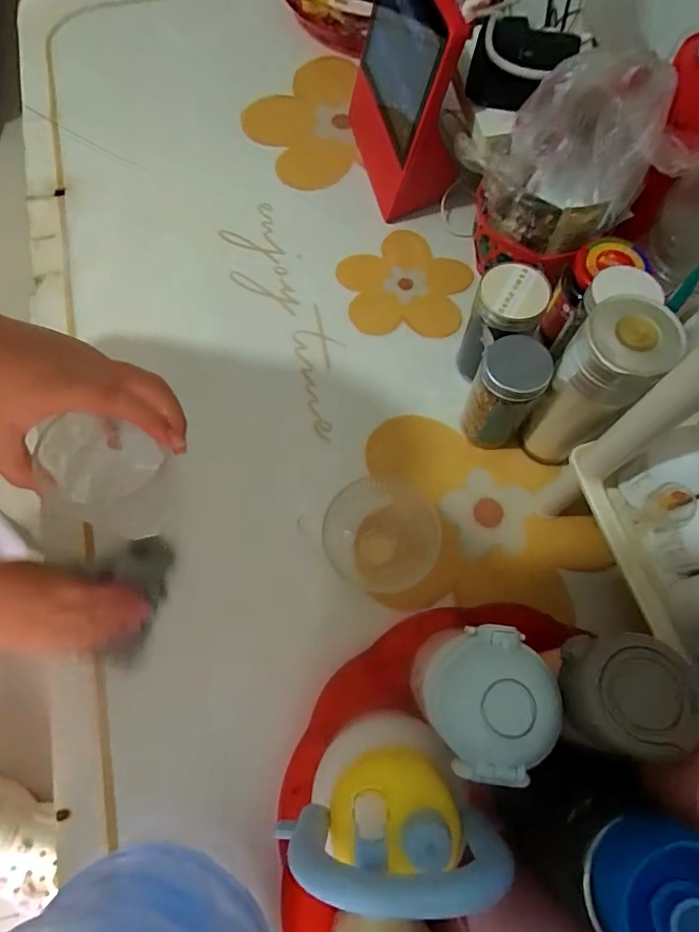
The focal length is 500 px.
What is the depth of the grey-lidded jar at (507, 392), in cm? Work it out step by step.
Opposite edges: (528, 335), (486, 449)
Real size: about 11.5 cm
Size in pixels = sqrt((528 - 486)^2 + (449 - 335)^2) = 121 px
Distance = focal length * real size / size in pixels = 500 * 11.5 / 121 = 47.5 cm
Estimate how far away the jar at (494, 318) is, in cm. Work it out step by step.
Opposite edges: (509, 263), (470, 381)
Real size: about 12.5 cm
Size in pixels = sqrt((509 - 470)^2 + (381 - 263)^2) = 124 px
Distance = focal length * real size / size in pixels = 500 * 12.5 / 124 = 50.4 cm
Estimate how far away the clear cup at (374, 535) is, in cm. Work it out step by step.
Opposite edges: (321, 534), (442, 534)
Real size: about 11.5 cm
Size in pixels = 442 - 321 = 121 px
Distance = focal length * real size / size in pixels = 500 * 11.5 / 121 = 47.5 cm
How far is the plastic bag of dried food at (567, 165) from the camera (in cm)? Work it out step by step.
Opposite edges: (641, 52), (533, 252)
Real size: about 21.0 cm
Size in pixels = sqrt((641 - 533)^2 + (252 - 52)^2) = 227 px
Distance = focal length * real size / size in pixels = 500 * 21.0 / 227 = 46.3 cm
